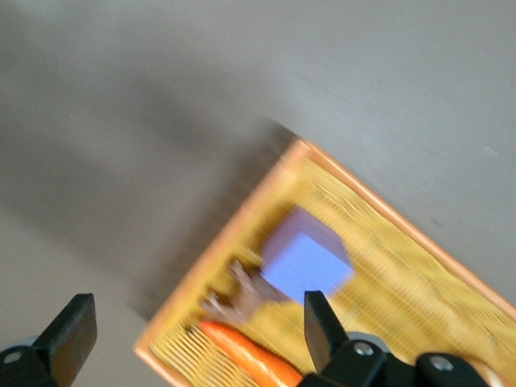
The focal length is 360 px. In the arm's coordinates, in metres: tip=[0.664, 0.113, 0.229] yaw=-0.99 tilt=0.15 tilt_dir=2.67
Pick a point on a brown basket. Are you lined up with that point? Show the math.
Brown basket: pixel (410, 295)
Where the gripper would land: (238, 183)
Gap right in the picture ≈ 0.189 m
Gap up in the picture ≈ -0.123 m
Picture right, in the arm's axes = (cos(yaw), sin(yaw)) = (cos(-0.99), sin(-0.99)) = (0.549, -0.836)
Picture up, in the arm's axes = (-sin(yaw), cos(yaw)) = (0.836, 0.549)
Move = gap right · picture right + gap up · picture up = 0.189 · (0.549, -0.836) + (-0.123) · (0.836, 0.549) = (0.001, -0.226) m
Target = tip + move = (0.664, 0.113) + (0.001, -0.226) = (0.665, -0.113) m
Length of the move = √(0.001² + (-0.226)²) = 0.226 m
Lined up (within 0.02 m)? 0.226 ≥ 0.02, so no
